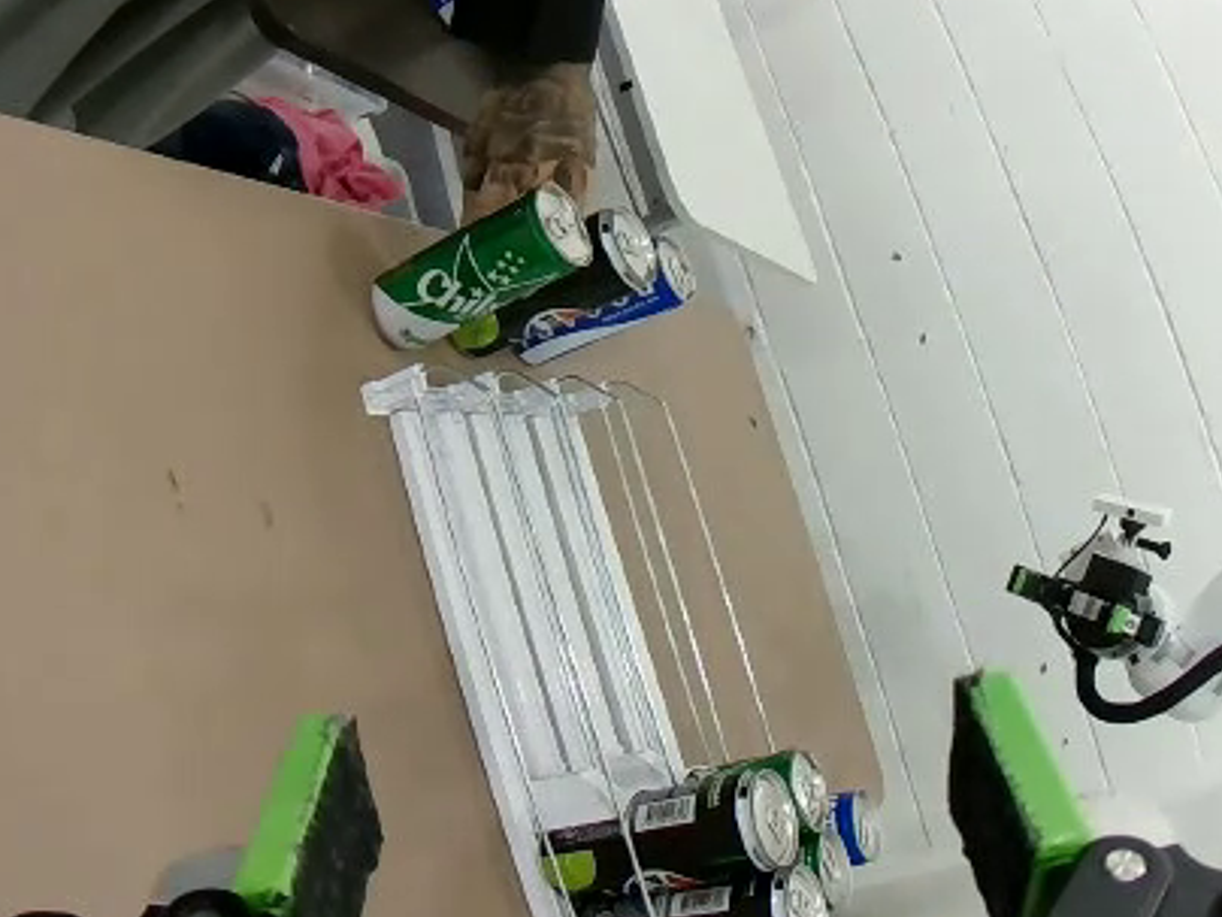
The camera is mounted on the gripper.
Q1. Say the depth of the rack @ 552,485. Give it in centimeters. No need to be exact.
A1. 73 cm

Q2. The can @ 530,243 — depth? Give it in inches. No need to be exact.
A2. 23 in

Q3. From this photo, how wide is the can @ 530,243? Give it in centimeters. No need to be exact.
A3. 5 cm

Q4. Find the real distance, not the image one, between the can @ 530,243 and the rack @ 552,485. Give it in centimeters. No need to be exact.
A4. 21 cm

